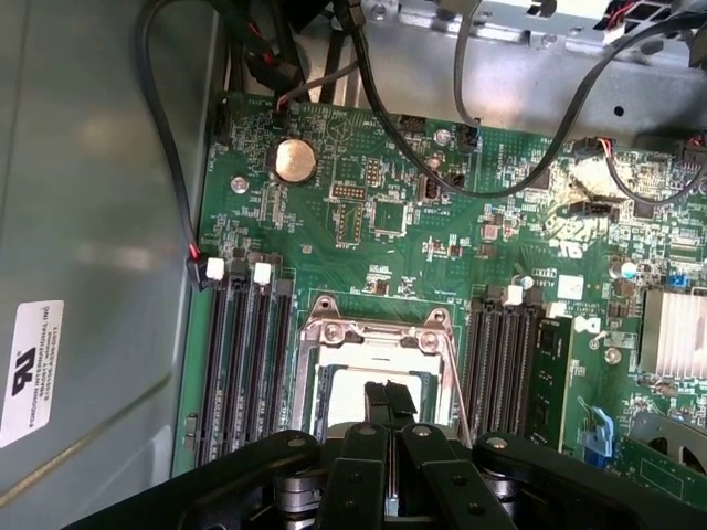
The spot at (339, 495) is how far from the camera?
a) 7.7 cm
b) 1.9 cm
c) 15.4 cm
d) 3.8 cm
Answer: a
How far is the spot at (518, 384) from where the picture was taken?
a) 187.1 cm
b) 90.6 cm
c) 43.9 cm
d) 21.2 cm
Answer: d
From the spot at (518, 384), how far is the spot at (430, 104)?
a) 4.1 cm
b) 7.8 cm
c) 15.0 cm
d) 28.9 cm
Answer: c
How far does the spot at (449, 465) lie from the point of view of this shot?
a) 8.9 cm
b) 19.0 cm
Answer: a
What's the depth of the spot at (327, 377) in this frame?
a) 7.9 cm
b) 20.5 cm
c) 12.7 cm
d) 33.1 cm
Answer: b
